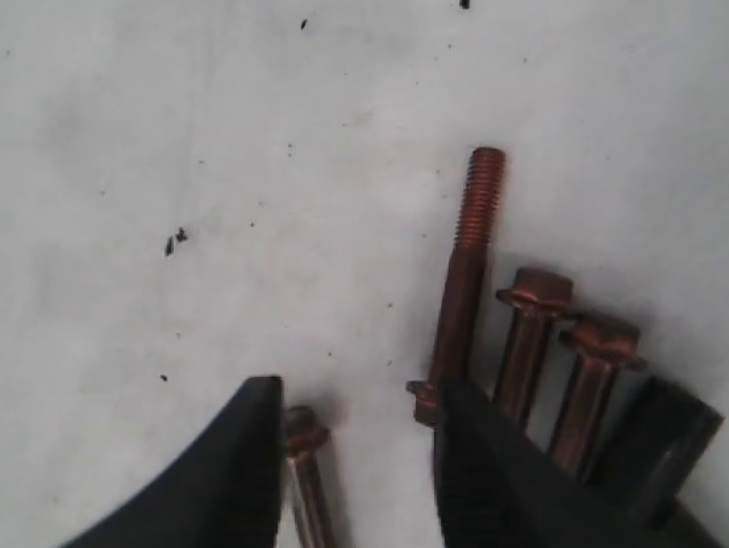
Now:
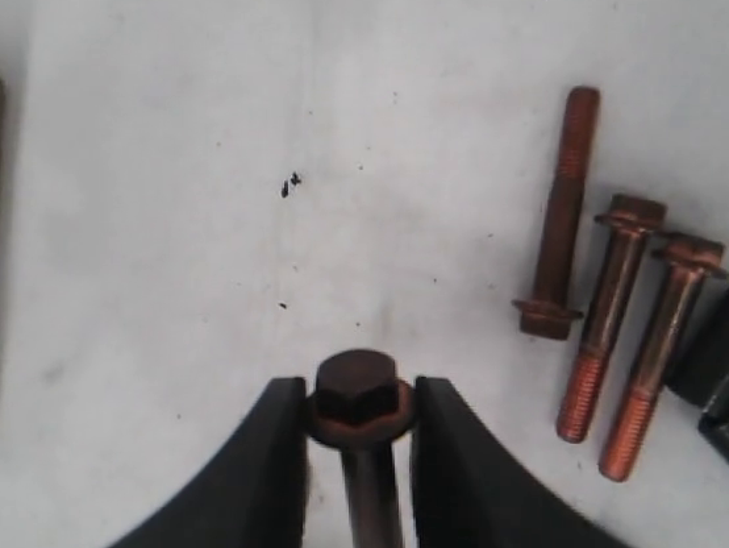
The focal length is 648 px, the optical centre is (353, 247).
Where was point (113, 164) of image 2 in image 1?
out of view
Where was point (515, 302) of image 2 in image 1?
[410, 384]
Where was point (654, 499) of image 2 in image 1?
out of view
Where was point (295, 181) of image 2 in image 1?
[181, 237]
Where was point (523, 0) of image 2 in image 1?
[427, 49]
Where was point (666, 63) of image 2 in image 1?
[579, 123]
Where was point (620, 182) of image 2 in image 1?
[529, 253]
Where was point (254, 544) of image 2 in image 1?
on the gripper
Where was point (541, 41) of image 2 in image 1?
[446, 94]
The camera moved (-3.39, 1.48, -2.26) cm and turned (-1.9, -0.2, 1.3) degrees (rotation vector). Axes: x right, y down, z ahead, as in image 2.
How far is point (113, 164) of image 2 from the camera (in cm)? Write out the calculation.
Same point in image 1: out of view, so can't triangulate
Depth ≈ 24.8 cm
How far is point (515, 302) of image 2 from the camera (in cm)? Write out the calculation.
Same point in image 1: (410, 384)
Lens distortion: small
With the camera's turn undone = (410, 384) rotated by (1.9, 0.2, -1.3) degrees = (415, 360)
Parallax in x = 415 - 515 = -100 px
Pixels from centre = 415 - 353 = 62 px
Depth = (focal length × move right - pixels from centre × move ahead) / parallax = (648 × (-3.39) - 62 × (-2.26)) / (-100) = (-2196.72 - (-140.12)) / (-100) = -2056.6 / (-100) = 20.6 cm
